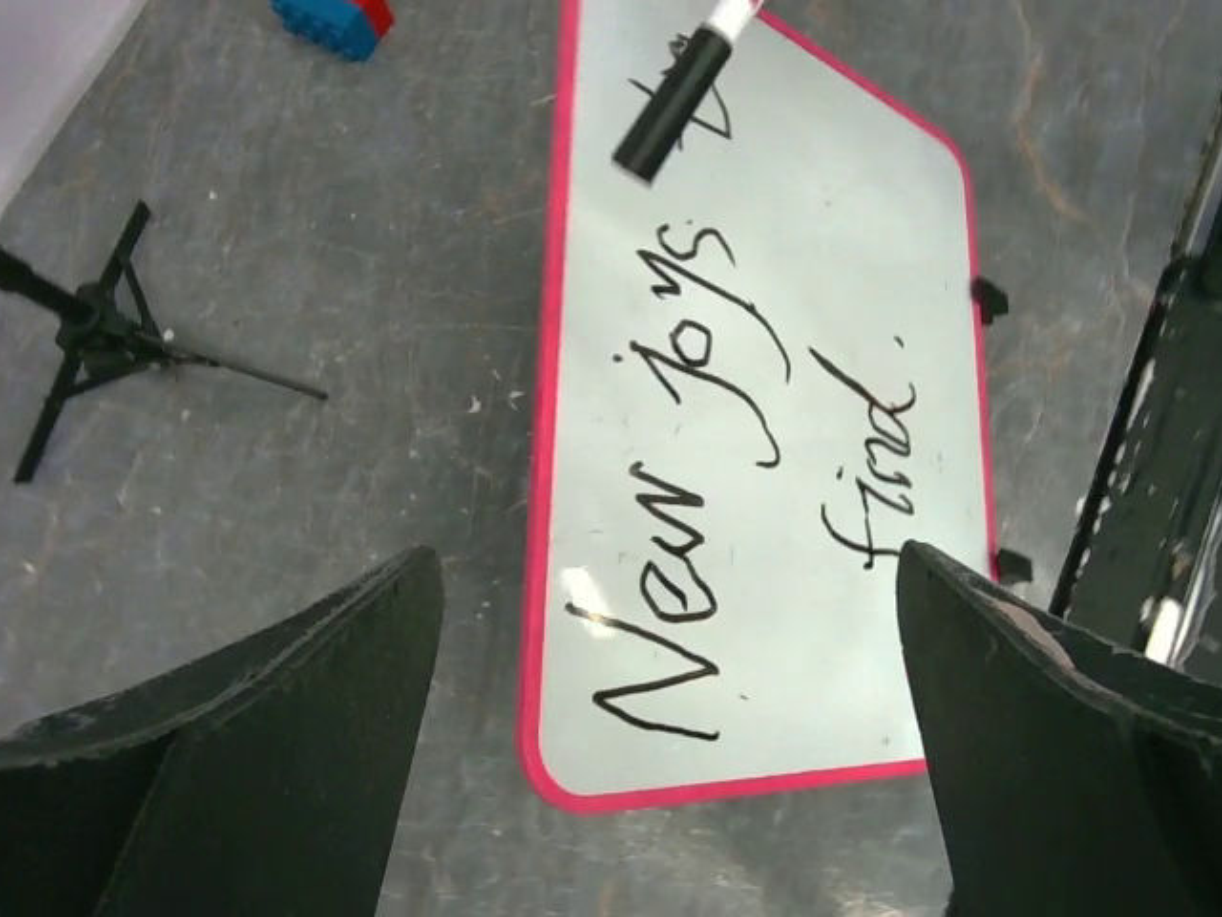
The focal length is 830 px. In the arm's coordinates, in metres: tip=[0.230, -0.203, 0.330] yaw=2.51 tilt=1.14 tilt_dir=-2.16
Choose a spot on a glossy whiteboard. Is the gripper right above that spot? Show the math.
Glossy whiteboard: pixel (762, 392)
Going straight down, the gripper lands at: (706, 622)
Gap right in the picture ≈ 0.025 m
Gap up in the picture ≈ 0.096 m
Picture right, in the arm's axes = (cos(yaw), sin(yaw)) = (cos(2.51), sin(2.51)) = (-0.807, 0.590)
Picture up, in the arm's axes = (-sin(yaw), cos(yaw)) = (-0.590, -0.807)
Move = gap right · picture right + gap up · picture up = 0.025 · (-0.807, 0.590) + 0.096 · (-0.590, -0.807) = (-0.077, -0.063) m
Target = tip + move = (0.230, -0.203) + (-0.077, -0.063) = (0.153, -0.266) m
Length of the move = √((-0.077)² + (-0.063)²) = 0.099 m
Lined up (within 0.02 m)? 0.099 ≥ 0.02, so no
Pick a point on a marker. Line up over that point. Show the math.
Marker: pixel (690, 77)
Going straight down, the gripper lands at: (706, 622)
Gap right in the picture ≈ 0.004 m
Gap up in the picture ≈ 0.123 m
Picture right, in the arm's axes = (cos(yaw), sin(yaw)) = (cos(2.51), sin(2.51)) = (-0.807, 0.590)
Picture up, in the arm's axes = (-sin(yaw), cos(yaw)) = (-0.590, -0.807)
Move = gap right · picture right + gap up · picture up = 0.004 · (-0.807, 0.590) + 0.123 · (-0.590, -0.807) = (-0.076, -0.097) m
Target = tip + move = (0.230, -0.203) + (-0.076, -0.097) = (0.154, -0.300) m
Length of the move = √((-0.076)² + (-0.097)²) = 0.123 m
Lined up before the move (within 0.02 m)? 0.123 ≥ 0.02, so no
